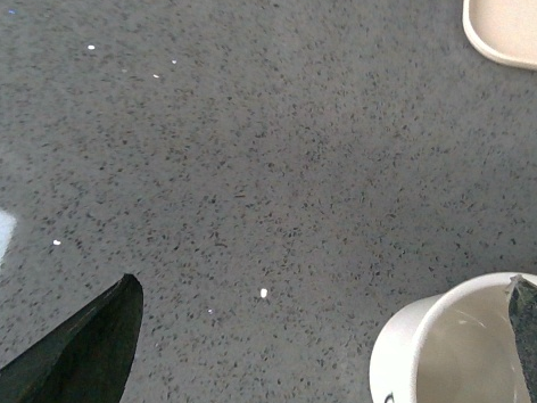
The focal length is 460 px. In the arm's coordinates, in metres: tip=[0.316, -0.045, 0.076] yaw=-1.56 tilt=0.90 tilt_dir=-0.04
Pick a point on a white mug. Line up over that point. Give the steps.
White mug: pixel (449, 395)
Spot straight below the gripper: (273, 341)
Offset right in the picture ~ 0.096 m
Offset up in the picture ~ -0.027 m
Picture right, in the arm's axes = (cos(yaw), sin(yaw)) = (cos(-1.56), sin(-1.56)) = (0.011, -1.000)
Picture up, in the arm's axes = (-sin(yaw), cos(yaw)) = (1.000, 0.011)
Move = offset right * picture right + offset up * picture up = 0.096 * (0.011, -1.000) + (-0.027) * (1.000, 0.011) = (-0.026, -0.096) m
Goal = tip + move = (0.316, -0.045) + (-0.026, -0.096) = (0.290, -0.141) m
Length of the move = sqrt((-0.026)**2 + (-0.096)**2) = 0.099 m
Lined up before moving (within 0.02 m)? 0.099 >= 0.02, so no
